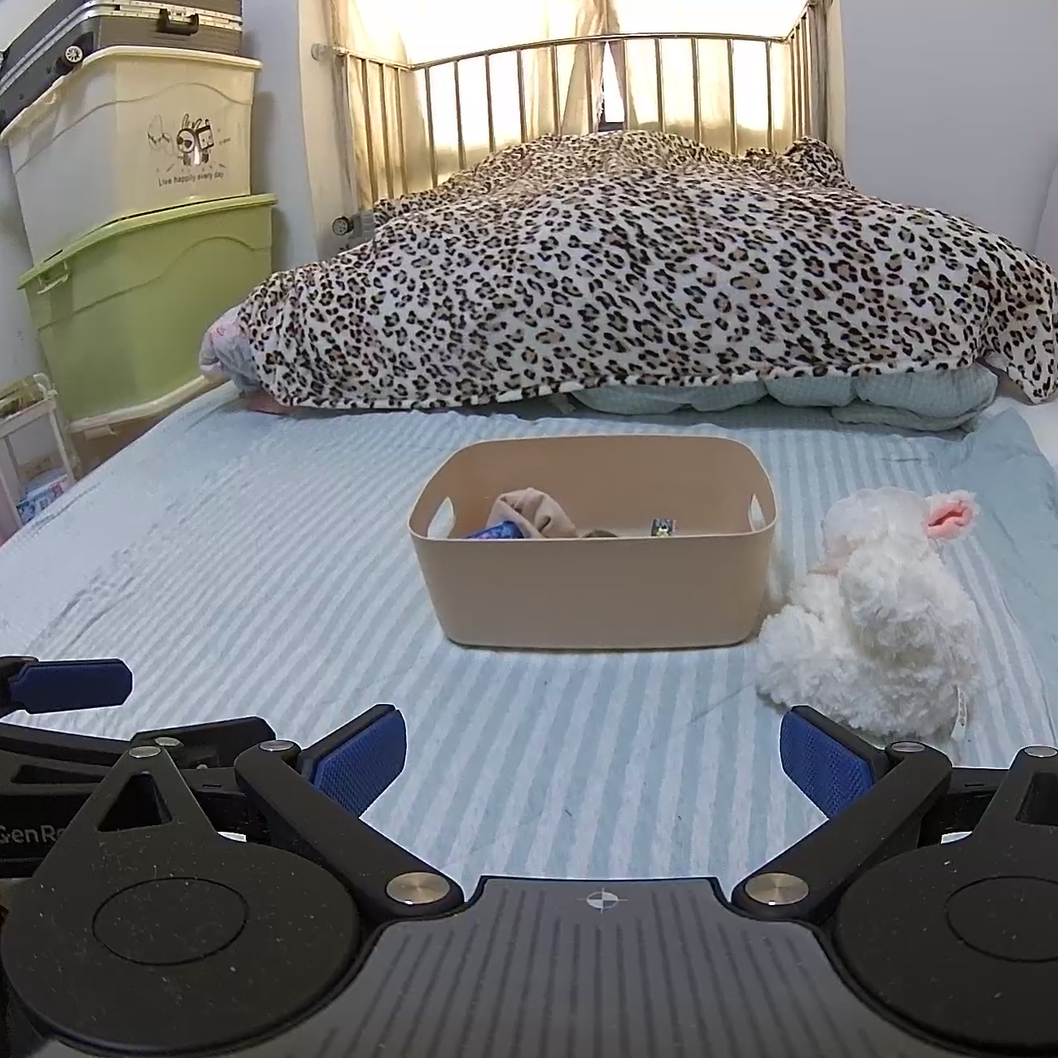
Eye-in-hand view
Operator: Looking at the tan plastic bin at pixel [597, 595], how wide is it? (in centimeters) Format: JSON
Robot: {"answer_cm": 27.5}
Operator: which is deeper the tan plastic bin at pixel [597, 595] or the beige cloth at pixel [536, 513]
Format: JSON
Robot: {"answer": "beige cloth"}
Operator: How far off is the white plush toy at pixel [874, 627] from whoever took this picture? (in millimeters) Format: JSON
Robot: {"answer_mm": 356}
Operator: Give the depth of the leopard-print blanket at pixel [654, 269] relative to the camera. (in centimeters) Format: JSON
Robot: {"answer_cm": 78.3}
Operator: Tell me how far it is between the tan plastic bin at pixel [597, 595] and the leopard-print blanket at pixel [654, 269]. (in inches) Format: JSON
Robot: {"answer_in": 21.8}
